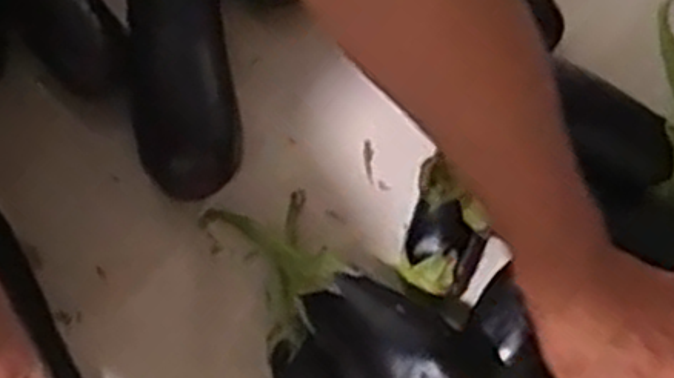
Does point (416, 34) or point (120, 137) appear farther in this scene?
point (120, 137)

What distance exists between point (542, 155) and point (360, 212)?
26.9 cm

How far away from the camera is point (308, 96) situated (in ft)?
2.223

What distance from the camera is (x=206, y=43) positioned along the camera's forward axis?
2.102ft

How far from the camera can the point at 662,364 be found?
0.471 metres

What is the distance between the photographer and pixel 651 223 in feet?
2.037

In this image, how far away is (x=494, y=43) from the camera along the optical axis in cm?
37.2

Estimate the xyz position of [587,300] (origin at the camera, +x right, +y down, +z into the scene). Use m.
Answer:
(0.113, 0.050, 0.459)

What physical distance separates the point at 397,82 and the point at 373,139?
26.2cm

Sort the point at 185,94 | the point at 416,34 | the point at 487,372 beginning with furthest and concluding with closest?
1. the point at 185,94
2. the point at 487,372
3. the point at 416,34

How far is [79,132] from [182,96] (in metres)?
0.081

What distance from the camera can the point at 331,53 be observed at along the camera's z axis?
67.2cm

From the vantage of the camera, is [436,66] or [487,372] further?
[487,372]

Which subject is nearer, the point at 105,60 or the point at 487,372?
the point at 487,372

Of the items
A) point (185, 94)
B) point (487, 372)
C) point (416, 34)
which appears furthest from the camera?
point (185, 94)

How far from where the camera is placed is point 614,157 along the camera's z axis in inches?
24.55

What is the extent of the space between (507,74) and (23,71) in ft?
1.310

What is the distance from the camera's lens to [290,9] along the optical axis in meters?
0.679

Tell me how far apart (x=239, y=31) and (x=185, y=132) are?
0.096 m

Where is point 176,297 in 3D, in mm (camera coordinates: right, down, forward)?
(-98, 66, 631)

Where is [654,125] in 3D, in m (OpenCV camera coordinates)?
(0.195, -0.039, 0.622)

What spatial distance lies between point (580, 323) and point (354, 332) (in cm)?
13.2

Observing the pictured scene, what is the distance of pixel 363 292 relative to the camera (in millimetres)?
552
